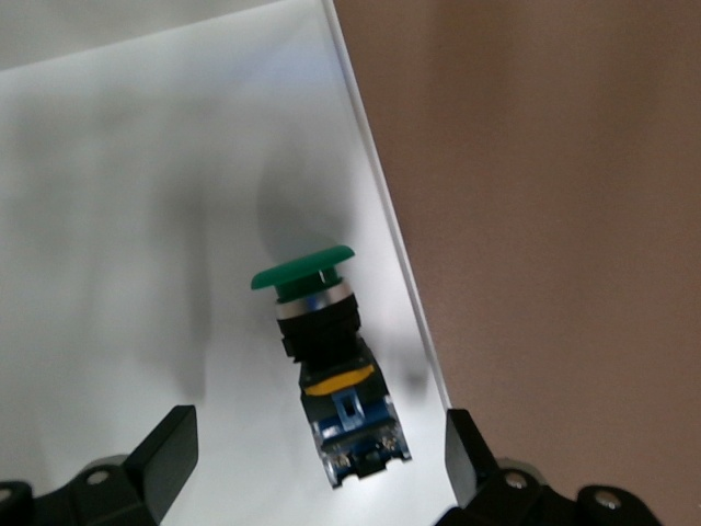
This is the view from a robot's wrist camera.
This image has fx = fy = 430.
the green cap lateral displacement from the gripper axis = left 0.4 cm
hand-cam up/down offset from the gripper's centerline to the green cap = up 5.8 cm
